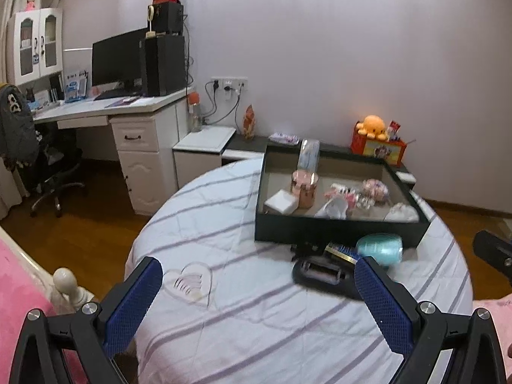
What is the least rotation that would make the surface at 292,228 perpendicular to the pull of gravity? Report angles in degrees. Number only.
89

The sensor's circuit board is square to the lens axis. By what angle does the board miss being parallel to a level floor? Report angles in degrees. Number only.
56

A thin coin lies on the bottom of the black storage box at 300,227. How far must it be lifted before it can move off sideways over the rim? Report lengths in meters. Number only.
0.05

